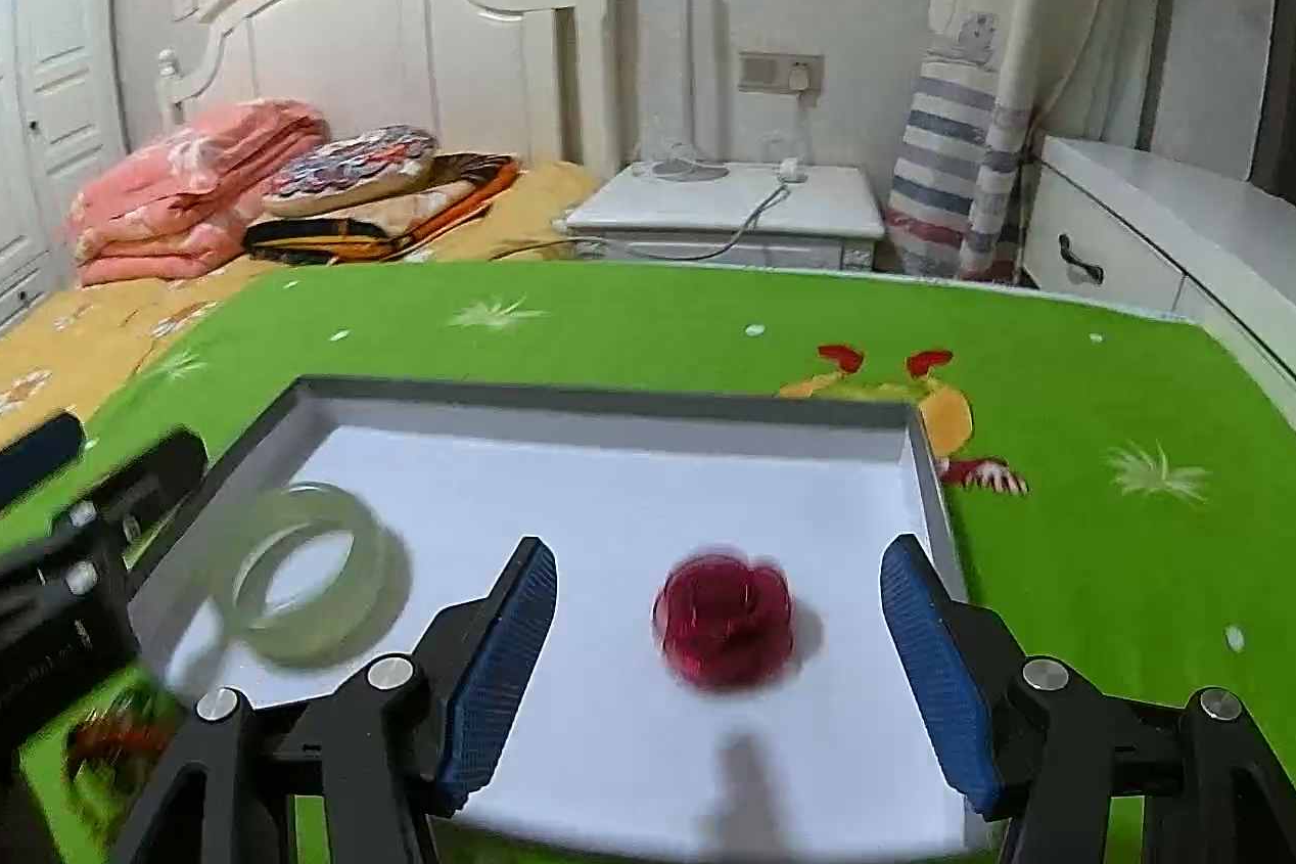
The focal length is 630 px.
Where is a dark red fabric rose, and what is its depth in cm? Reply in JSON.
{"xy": [723, 616], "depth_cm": 17.3}
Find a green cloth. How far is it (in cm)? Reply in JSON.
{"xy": [1211, 579], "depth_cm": 19.4}
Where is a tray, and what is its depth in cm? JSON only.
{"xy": [814, 768], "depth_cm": 15.4}
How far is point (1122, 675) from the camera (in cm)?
16.7
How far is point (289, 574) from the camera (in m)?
0.202
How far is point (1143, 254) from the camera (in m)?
0.489
